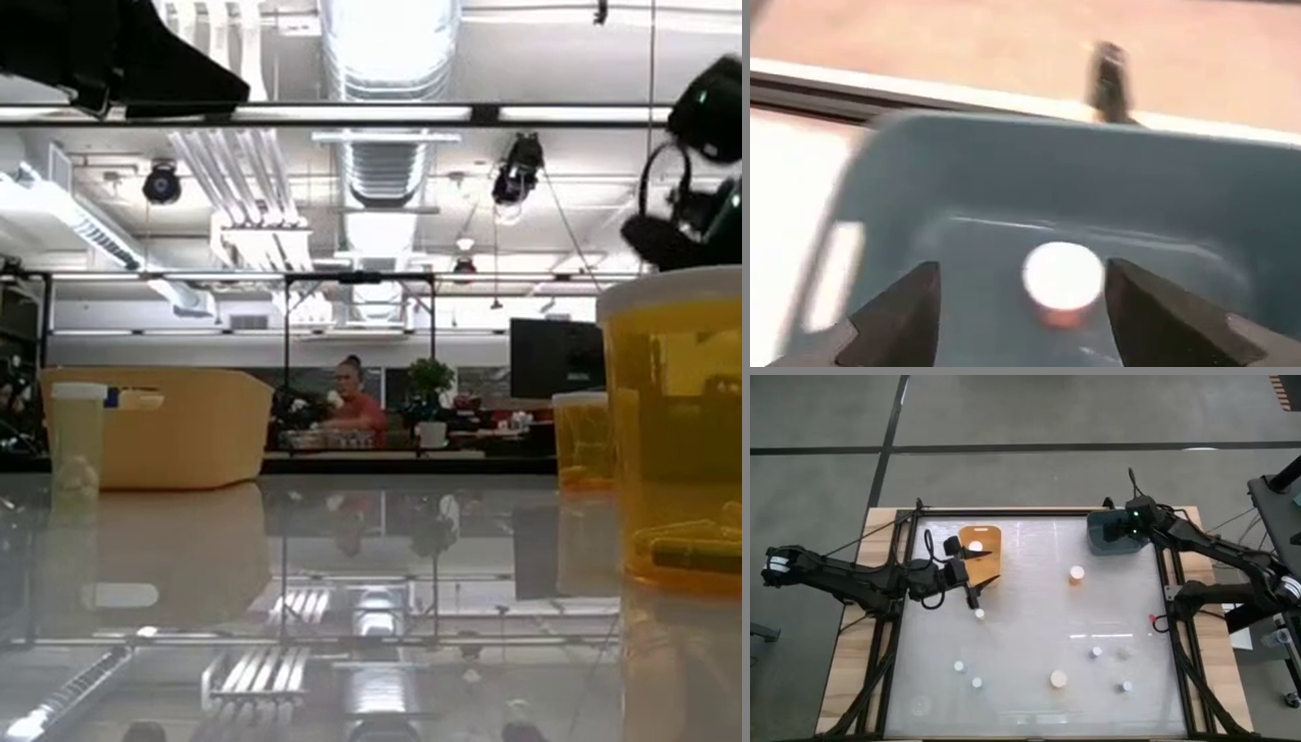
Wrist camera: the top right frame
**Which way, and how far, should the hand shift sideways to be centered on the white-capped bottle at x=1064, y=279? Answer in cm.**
2 right

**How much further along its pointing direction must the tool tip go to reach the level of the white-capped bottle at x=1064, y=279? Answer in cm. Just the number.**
5

